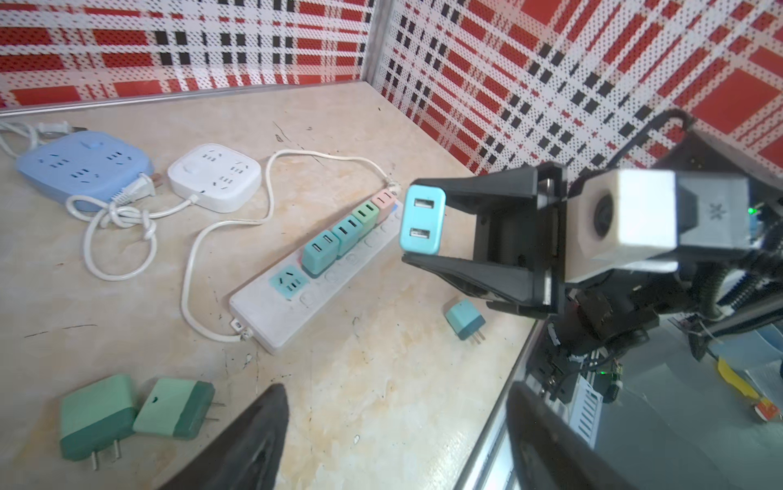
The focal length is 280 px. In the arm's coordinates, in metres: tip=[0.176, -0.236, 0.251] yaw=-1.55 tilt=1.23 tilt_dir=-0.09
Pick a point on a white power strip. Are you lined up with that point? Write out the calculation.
White power strip: at (271, 313)
Going straight down, the gripper lands at: (316, 474)
Error right in the image ≈ -0.077 m
Error up in the image ≈ 0.128 m
Image right, in the arm's axes = (cos(yaw), sin(yaw)) = (cos(-1.55), sin(-1.55)) = (0.021, -1.000)
Image up, in the arm's axes = (-sin(yaw), cos(yaw)) = (1.000, 0.021)
Move = error right × image right + error up × image up = -0.077 × (0.021, -1.000) + 0.128 × (1.000, 0.021) = (0.126, 0.080) m
Target = tip + move = (0.176, -0.236) + (0.126, 0.080) = (0.302, -0.156) m
Length of the move = √(0.126² + 0.080²) = 0.149 m
Lined up (within 0.02 m)? 0.149 ≥ 0.02, so no
